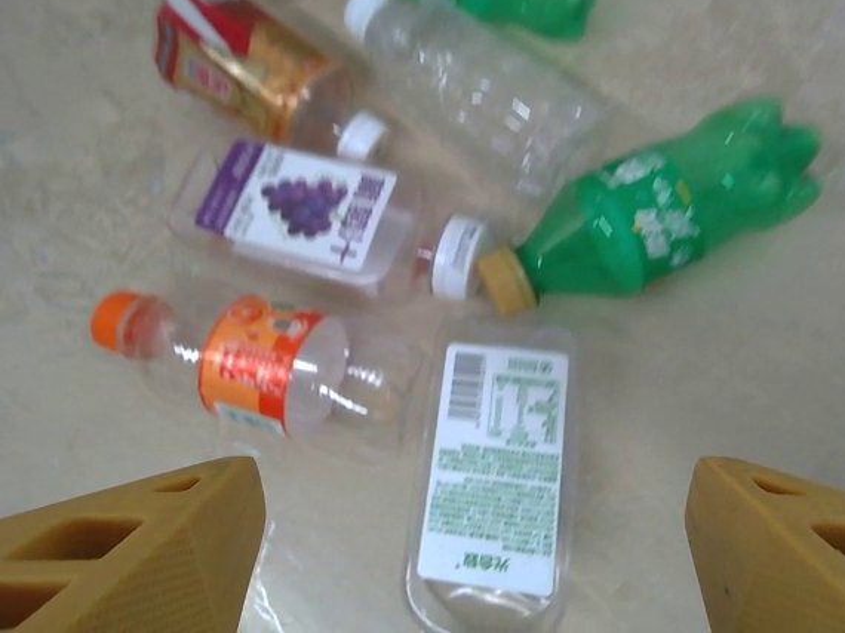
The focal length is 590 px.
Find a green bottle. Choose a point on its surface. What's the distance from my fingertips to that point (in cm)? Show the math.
Where the fingertips would meet: at (475, 484), depth ≈ 9.4 cm
Green bottle: at (638, 218), depth ≈ 24.5 cm
Forward = object depth - fingertip depth = 24.5 - 9.4 = 15.1 cm
Right of the fingertips ≈ 6.9 cm
Down from the fingertips ≈ -5.7 cm
Total distance = sqrt(forward^2 + right^2 + down^2) = sqrt(15.1^2 + 6.9^2 + (-5.7)^2) = 17.6 cm
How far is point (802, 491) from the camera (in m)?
0.078
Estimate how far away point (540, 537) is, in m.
0.223
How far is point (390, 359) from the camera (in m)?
0.297
